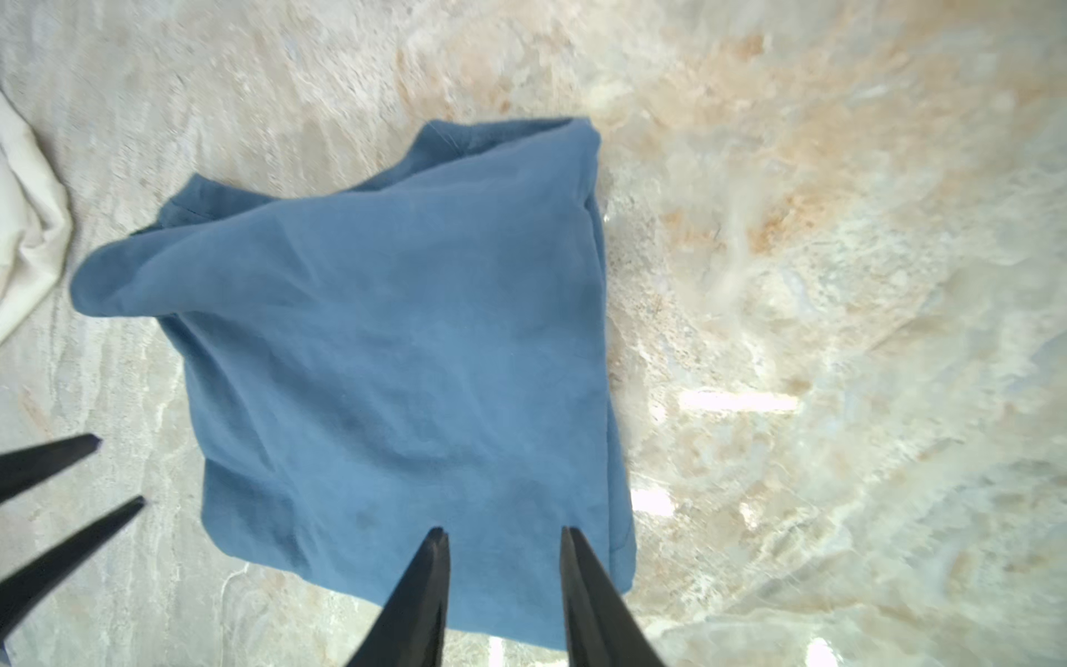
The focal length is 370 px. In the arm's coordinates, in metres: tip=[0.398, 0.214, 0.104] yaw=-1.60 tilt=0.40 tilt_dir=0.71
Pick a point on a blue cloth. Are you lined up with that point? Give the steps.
Blue cloth: pixel (383, 320)
Going straight down, the gripper lands at: (563, 426)
Offset right in the picture ≈ -0.081 m
Offset up in the picture ≈ 0.043 m
Picture right, in the arm's axes = (cos(yaw), sin(yaw)) = (cos(-1.60), sin(-1.60)) = (-0.029, -1.000)
Picture up, in the arm's axes = (-sin(yaw), cos(yaw)) = (1.000, -0.029)
Move = offset right · picture right + offset up · picture up = -0.081 · (-0.029, -1.000) + 0.043 · (1.000, -0.029) = (0.045, 0.080) m
New position = tip + move = (0.398, 0.214) + (0.045, 0.080) = (0.443, 0.294) m
Length of the move = √(0.045² + 0.080²) = 0.092 m
Lined up (within 0.02 m)? 0.092 ≥ 0.02, so no
